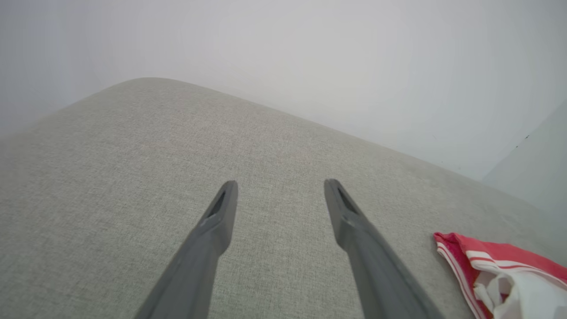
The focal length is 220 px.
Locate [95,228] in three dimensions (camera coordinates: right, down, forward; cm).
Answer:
(-14.9, 6.2, 16.8)

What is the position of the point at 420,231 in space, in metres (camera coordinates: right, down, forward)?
(0.168, 0.098, 0.259)

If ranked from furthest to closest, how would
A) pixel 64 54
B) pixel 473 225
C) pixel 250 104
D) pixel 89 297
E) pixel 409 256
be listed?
pixel 64 54 > pixel 250 104 > pixel 473 225 > pixel 409 256 > pixel 89 297

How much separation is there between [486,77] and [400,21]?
283 millimetres

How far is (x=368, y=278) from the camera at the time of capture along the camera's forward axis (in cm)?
6.0

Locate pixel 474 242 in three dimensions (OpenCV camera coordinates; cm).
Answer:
(20.9, 10.0, 22.6)

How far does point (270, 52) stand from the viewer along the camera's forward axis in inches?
20.99

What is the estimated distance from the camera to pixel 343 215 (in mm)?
76

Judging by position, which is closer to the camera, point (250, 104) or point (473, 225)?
point (473, 225)

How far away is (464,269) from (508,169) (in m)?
0.693

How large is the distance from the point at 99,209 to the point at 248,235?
0.425 ft

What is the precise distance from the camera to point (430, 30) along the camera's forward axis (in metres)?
0.485

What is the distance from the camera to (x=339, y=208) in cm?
7.9

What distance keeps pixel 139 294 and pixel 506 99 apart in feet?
2.798

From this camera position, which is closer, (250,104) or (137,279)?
(137,279)

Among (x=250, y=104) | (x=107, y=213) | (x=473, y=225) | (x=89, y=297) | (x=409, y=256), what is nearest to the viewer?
(x=89, y=297)

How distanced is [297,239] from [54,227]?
0.658ft

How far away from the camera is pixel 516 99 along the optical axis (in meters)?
0.557

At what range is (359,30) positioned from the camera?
496 millimetres

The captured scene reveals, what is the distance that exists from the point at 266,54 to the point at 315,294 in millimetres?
513

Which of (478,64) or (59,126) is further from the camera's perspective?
(478,64)

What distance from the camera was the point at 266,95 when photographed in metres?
0.594

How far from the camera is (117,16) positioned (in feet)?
1.662
